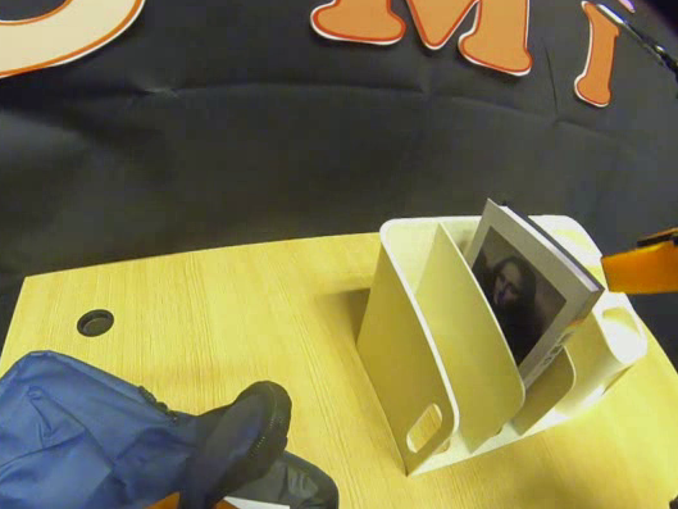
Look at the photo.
Operator: Compute the depth of the spot at x=485, y=300 in camera coordinates. Tell me briefly.
Robot: The distance between the lens and the spot at x=485, y=300 is 44.0 cm.
Operator: Is the spot at x=158, y=108 more in the foreground than the spot at x=59, y=68? Write 1 for yes and 0 for no.
Robot: 0
Operator: What's the range from the camera to the spot at x=149, y=387? Tell me briefly.
Robot: The spot at x=149, y=387 sits 44.3 cm from the camera.
Operator: how far away is the spot at x=465, y=209 from the camera in this shot
Tell me briefly.
Robot: Along the camera's viewing axis, the spot at x=465, y=209 is 77.8 cm out.
